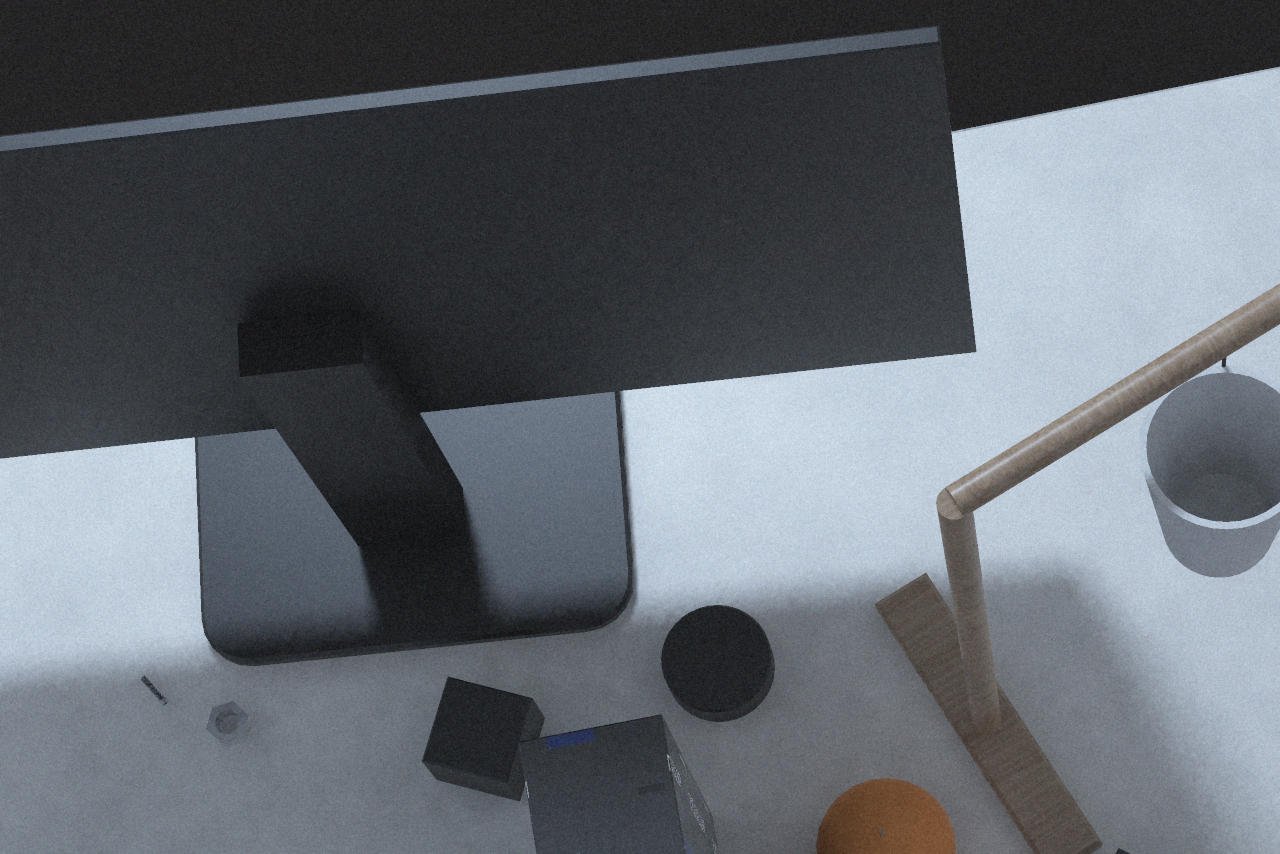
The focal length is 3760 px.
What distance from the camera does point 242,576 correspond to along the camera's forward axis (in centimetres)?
189.9

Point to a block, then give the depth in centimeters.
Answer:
[481,738], 182.2 centimeters

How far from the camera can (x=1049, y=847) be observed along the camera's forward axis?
180.5cm

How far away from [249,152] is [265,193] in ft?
0.142

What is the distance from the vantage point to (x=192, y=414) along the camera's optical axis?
1765mm

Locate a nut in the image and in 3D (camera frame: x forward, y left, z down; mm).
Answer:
[218,718], at (1881, 211, 146)

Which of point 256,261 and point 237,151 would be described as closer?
point 237,151

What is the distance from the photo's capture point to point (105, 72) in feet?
7.287

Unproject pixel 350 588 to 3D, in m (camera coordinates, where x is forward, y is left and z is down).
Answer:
(1.890, 0.146, 0.081)

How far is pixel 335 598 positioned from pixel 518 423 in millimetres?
128

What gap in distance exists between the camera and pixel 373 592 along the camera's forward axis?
188.8cm

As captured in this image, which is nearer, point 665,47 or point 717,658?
point 717,658

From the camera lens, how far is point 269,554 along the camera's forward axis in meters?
1.900

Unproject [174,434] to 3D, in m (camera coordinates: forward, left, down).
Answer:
(1.791, 0.222, 0.004)

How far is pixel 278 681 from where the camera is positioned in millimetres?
1890

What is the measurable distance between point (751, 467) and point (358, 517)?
0.661ft

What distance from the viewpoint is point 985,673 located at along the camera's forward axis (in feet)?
5.616

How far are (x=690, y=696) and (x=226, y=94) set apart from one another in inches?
24.24

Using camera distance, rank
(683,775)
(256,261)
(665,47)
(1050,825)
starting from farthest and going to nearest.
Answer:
(665,47), (1050,825), (683,775), (256,261)
